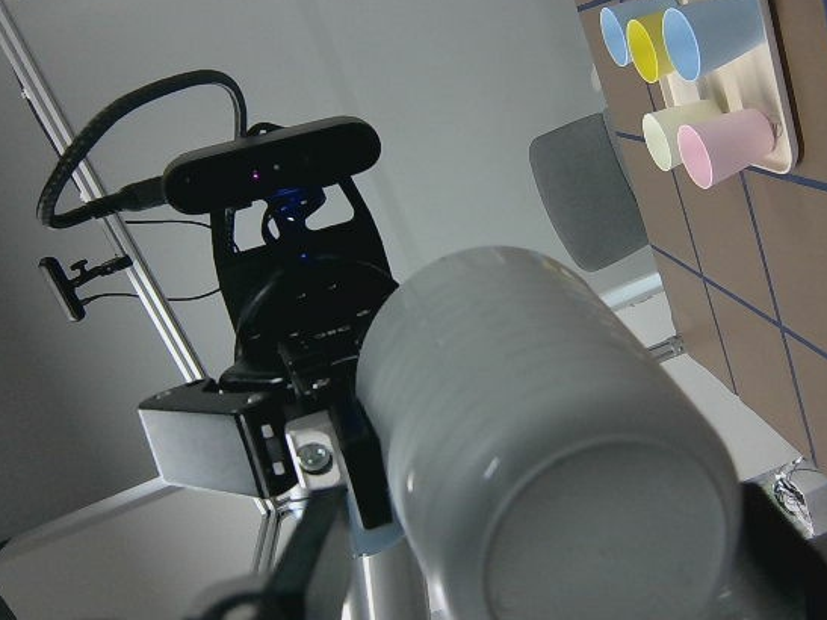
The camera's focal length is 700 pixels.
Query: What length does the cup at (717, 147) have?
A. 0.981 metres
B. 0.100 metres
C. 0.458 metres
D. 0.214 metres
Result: B
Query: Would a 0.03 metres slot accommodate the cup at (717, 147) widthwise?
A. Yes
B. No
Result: B
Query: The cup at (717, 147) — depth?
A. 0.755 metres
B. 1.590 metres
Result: A
